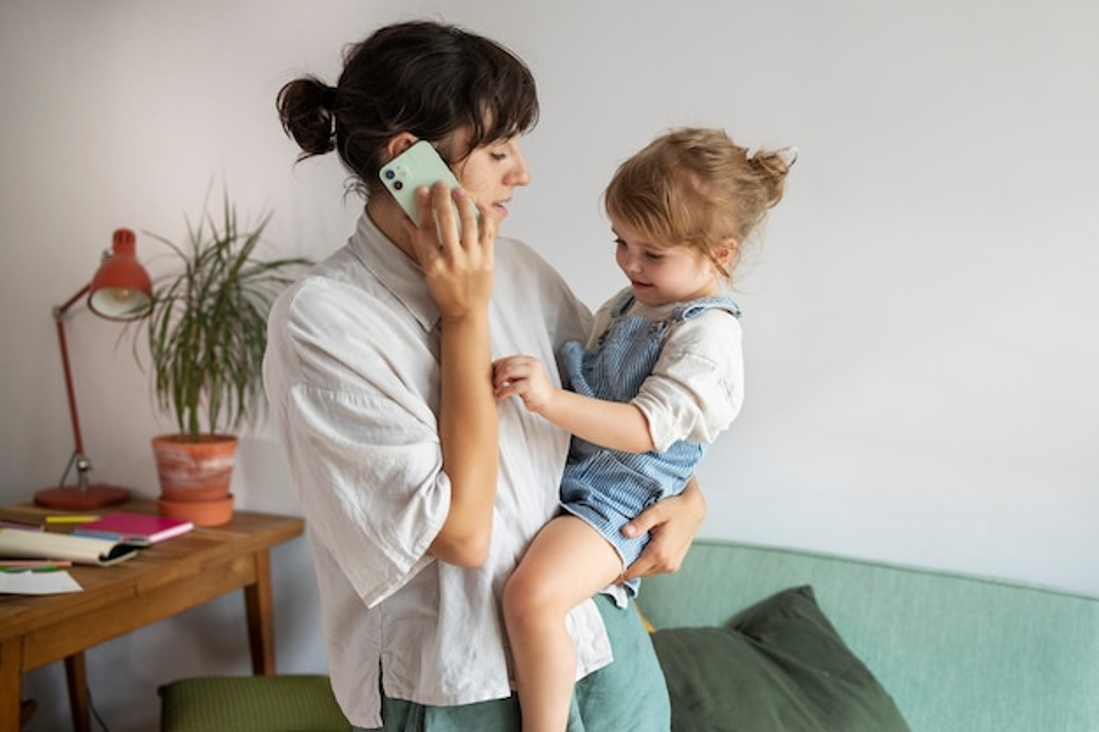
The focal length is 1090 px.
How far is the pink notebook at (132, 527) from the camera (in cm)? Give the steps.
Edge pixels: (72, 533), (193, 525)
Real span ≈ 28.1 cm
Span in pixels = √((193 − 72)² + (533 − 525)²) = 121 px
Depth = focal length × real span ÷ span in pixels = 1090 × 28.1 ÷ 121 = 253.1 cm
